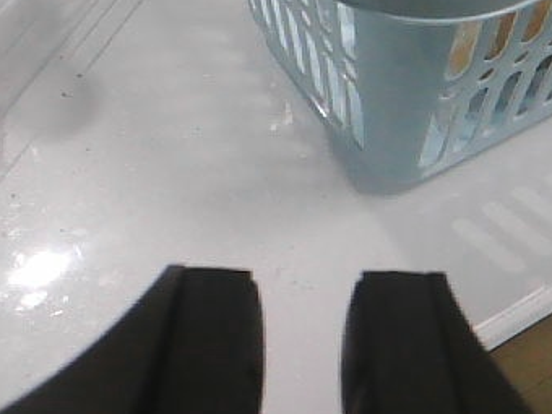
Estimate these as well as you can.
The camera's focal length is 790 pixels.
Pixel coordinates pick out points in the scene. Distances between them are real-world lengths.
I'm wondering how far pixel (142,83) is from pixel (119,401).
~404 mm.
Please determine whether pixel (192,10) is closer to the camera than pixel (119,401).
No.
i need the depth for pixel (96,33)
~493 mm.
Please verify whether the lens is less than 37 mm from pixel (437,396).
No.
